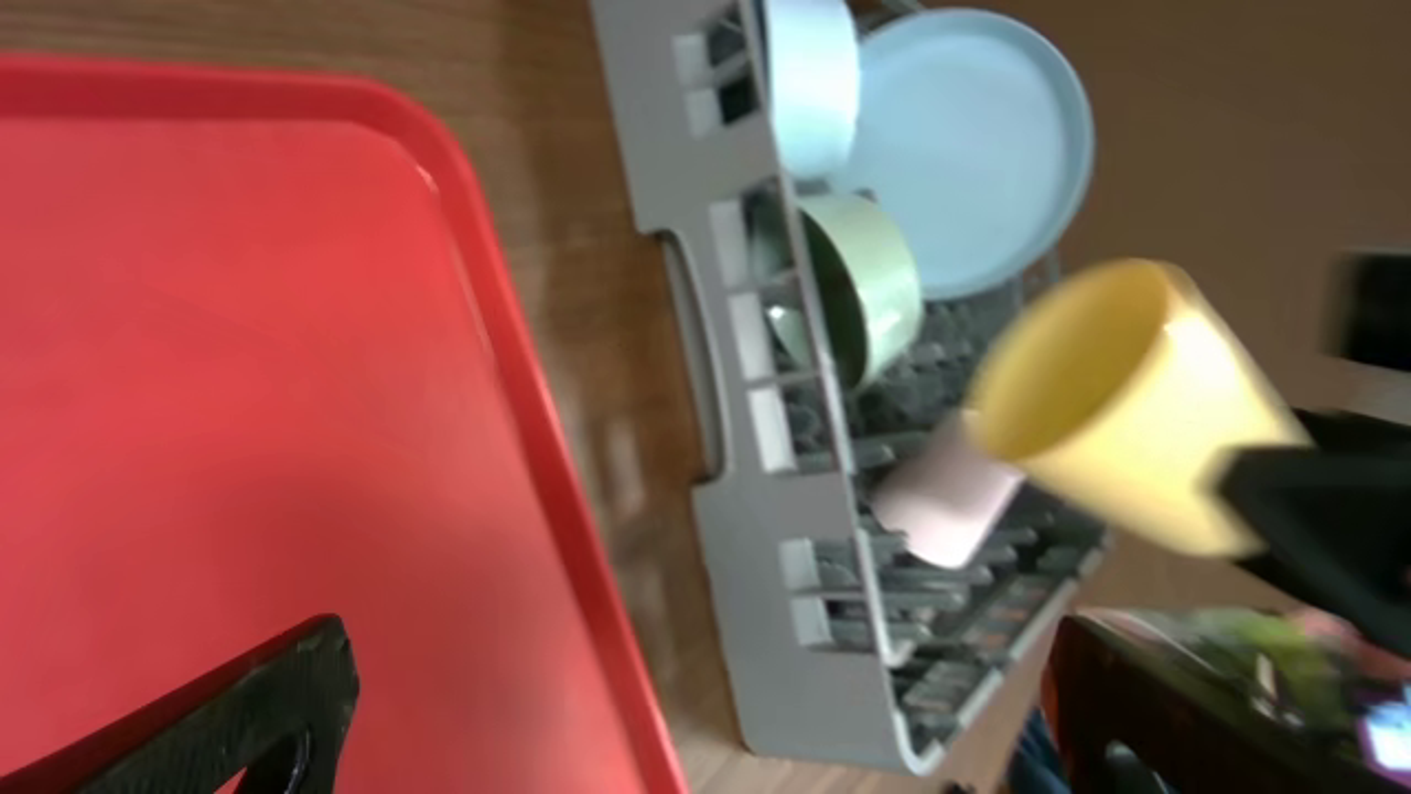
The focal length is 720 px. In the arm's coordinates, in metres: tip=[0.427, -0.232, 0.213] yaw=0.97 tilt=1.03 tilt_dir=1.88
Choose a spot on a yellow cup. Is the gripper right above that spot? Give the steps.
Yellow cup: at (1118, 398)
Going straight down, the gripper lands at: (241, 615)
Gap right in the picture ≈ 0.146 m
Gap up in the picture ≈ 0.063 m
Picture right, in the arm's axes = (cos(yaw), sin(yaw)) = (cos(0.97), sin(0.97)) = (0.565, 0.825)
Picture up, in the arm's axes = (-sin(yaw), cos(yaw)) = (-0.825, 0.565)
Move = gap right · picture right + gap up · picture up = 0.146 · (0.565, 0.825) + 0.063 · (-0.825, 0.565) = (0.031, 0.156) m
Goal = tip + move = (0.427, -0.232) + (0.031, 0.156) = (0.458, -0.076) m
Distance to move = √(0.031² + 0.156²) = 0.159 m
Lined up (within 0.02 m)? 0.159 ≥ 0.02, so no
